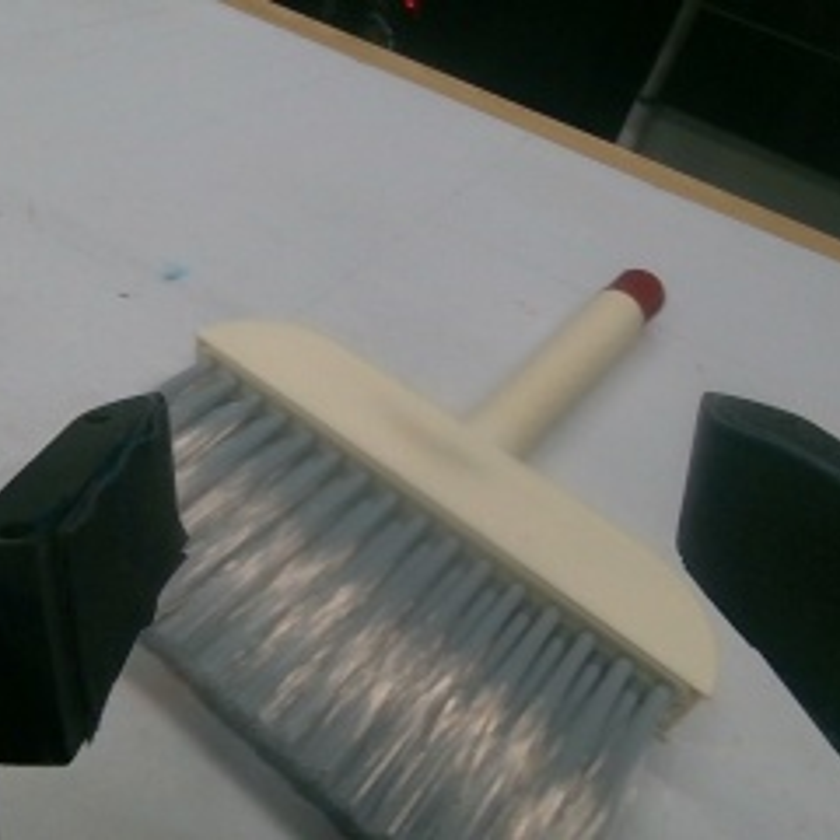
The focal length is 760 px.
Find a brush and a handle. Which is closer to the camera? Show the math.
Brush: at (446, 645), depth: about 17.3 cm
Handle: at (589, 341), depth: about 28.0 cm
Comparison: 17.3 < 28.0
Answer: brush
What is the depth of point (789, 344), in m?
0.339
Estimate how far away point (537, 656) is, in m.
0.176
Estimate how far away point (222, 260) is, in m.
0.287
